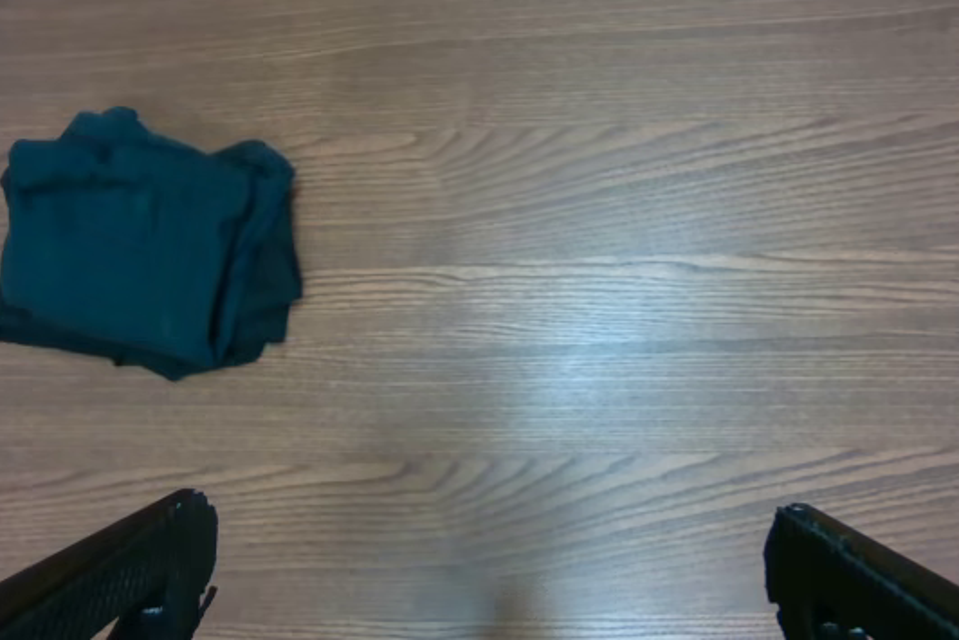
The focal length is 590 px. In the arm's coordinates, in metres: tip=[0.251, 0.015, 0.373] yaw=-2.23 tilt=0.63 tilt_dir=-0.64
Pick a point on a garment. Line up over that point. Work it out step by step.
Garment: at (152, 280)
Going straight down, the gripper lands at: (499, 441)
Offset right in the image ≈ -0.253 m
Offset up in the image ≈ 0.114 m
Image right, in the arm's axes = (cos(yaw), sin(yaw)) = (cos(-2.23), sin(-2.23)) = (-0.612, -0.790)
Image up, in the arm's axes = (-sin(yaw), cos(yaw)) = (0.790, -0.612)
Move = offset right * image right + offset up * image up = -0.253 * (-0.612, -0.790) + 0.114 * (0.790, -0.612) = (0.245, 0.130) m
Goal = tip + move = (0.251, 0.015) + (0.245, 0.130) = (0.496, 0.145) m
Distance to move = sqrt(0.245^2 + 0.130^2) = 0.277 m
Already lined up (within 0.02 m)? 0.277 >= 0.02, so no
